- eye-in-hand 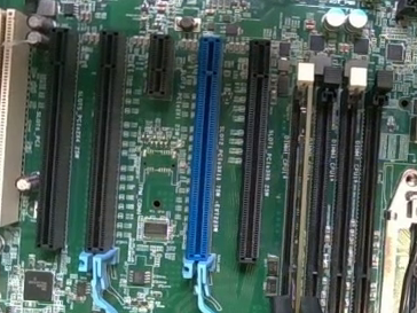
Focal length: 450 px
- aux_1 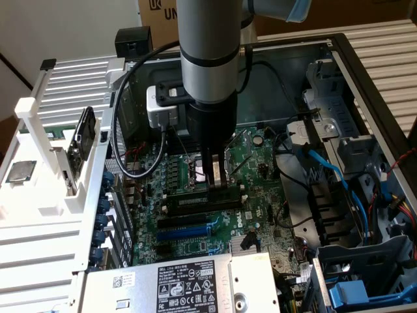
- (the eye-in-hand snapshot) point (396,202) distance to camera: 18.4 cm
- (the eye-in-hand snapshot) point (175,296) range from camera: 19.5 cm
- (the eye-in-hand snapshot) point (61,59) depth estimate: 19.2 cm
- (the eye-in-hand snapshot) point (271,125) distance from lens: 19.0 cm
